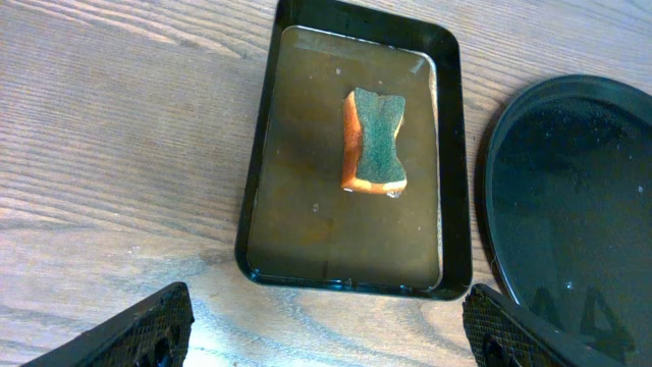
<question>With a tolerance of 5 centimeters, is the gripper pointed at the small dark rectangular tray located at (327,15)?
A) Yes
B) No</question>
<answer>B) No</answer>
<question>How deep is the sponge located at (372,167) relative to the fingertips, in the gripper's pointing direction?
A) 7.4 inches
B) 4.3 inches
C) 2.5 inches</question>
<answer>A) 7.4 inches</answer>
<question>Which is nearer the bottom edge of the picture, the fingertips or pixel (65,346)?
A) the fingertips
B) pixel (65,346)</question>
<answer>B) pixel (65,346)</answer>
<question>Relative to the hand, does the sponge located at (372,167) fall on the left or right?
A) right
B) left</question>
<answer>A) right</answer>
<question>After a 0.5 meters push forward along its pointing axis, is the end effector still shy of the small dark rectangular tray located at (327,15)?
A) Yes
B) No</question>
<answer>B) No</answer>
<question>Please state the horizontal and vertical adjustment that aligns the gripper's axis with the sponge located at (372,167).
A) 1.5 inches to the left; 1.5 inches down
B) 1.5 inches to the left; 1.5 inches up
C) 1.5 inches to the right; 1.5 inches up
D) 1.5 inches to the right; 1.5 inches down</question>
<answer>D) 1.5 inches to the right; 1.5 inches down</answer>
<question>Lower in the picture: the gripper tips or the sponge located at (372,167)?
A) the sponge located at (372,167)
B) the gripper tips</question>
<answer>B) the gripper tips</answer>
